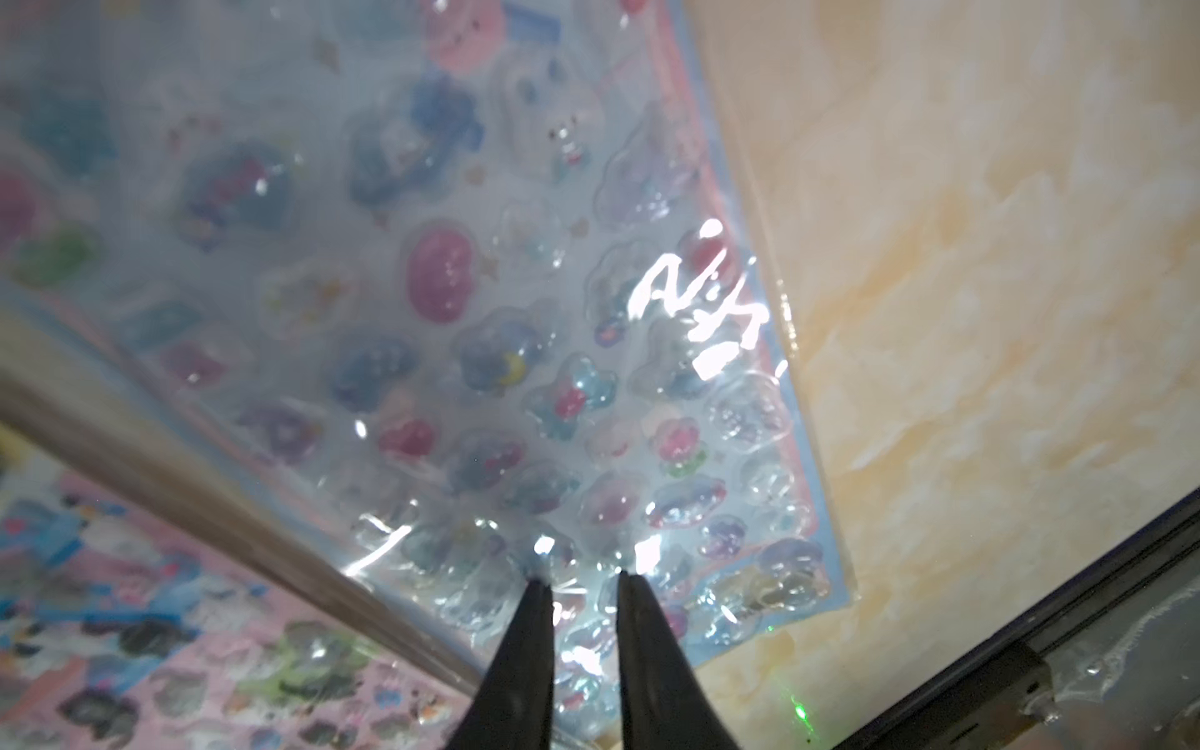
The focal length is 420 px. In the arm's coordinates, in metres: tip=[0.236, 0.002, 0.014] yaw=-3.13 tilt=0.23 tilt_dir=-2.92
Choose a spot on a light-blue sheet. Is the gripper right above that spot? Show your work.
Light-blue sheet: at (520, 326)
Where the gripper would land: (585, 582)
Offset right in the image ≈ -0.011 m
Offset up in the image ≈ 0.062 m
Image right, in the arm's axes = (cos(yaw), sin(yaw)) = (cos(-3.13), sin(-3.13)) = (-1.000, -0.012)
Image up, in the arm's axes = (-sin(yaw), cos(yaw)) = (0.012, -1.000)
Move = offset right × image right + offset up × image up = -0.011 × (-1.000, -0.012) + 0.062 × (0.012, -1.000) = (0.012, -0.062) m
Target = tip + move = (0.236, 0.002) + (0.012, -0.062) = (0.248, -0.060) m
Distance to move = √(0.012² + (-0.062)²) = 0.063 m
Lined up (within 0.02 m)? 0.063 ≥ 0.02, so no
